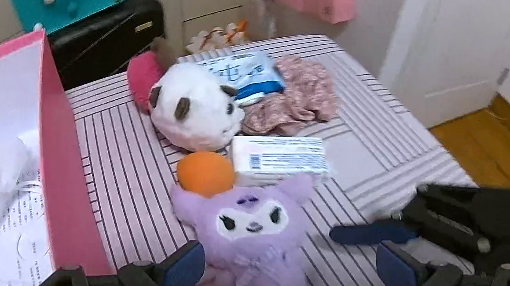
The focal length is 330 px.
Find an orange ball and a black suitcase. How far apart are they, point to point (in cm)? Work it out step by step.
Orange ball: at (205, 175), depth ~ 24.1 cm
Black suitcase: at (108, 34), depth ~ 71.1 cm
Gap in the image plane ~ 53.8 cm
Depth gap = 71.1 - 24.1 = 47.0 cm
Straight-line distance = sqrt(gap in the image plane**2 + depth gap**2) = sqrt(53.8**2 + 47.0**2) = 71.4 cm
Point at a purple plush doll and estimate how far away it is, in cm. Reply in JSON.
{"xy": [259, 245], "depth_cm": 20.3}
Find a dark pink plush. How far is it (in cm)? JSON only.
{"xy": [143, 78], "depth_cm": 28.6}
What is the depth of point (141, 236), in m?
0.234
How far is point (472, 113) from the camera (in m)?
1.494
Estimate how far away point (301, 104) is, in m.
0.315
